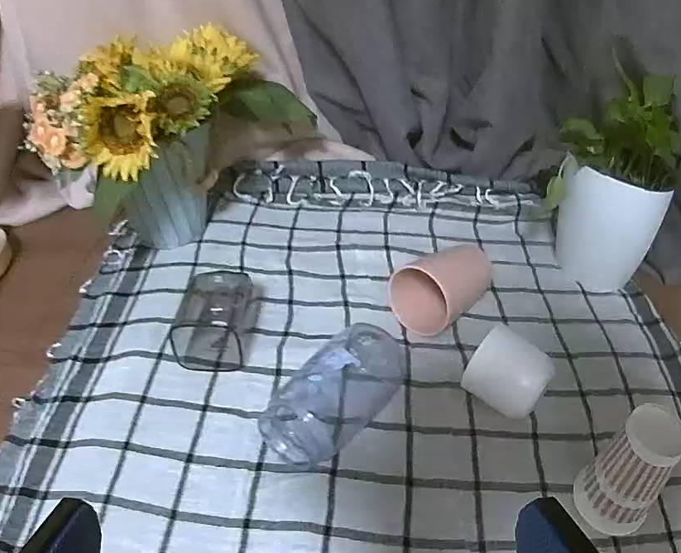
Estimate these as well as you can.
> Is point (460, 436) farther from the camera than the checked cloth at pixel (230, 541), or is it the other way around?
point (460, 436)
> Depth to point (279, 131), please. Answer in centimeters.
71 cm
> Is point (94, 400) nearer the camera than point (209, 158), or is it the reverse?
point (94, 400)
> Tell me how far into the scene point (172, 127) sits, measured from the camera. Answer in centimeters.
47 cm
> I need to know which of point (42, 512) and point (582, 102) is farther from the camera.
point (582, 102)
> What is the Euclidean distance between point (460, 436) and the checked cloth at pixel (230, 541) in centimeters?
21 cm
